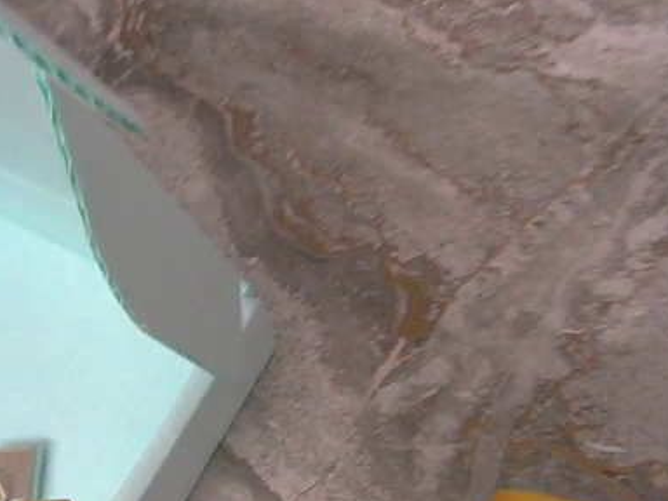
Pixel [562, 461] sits 7.6 inches from the camera.
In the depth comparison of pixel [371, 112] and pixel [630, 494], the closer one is pixel [630, 494].
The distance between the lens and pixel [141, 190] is 4.8 inches.
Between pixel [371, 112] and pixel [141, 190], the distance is 6.0 inches.
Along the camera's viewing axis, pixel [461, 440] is 7.8 inches out.
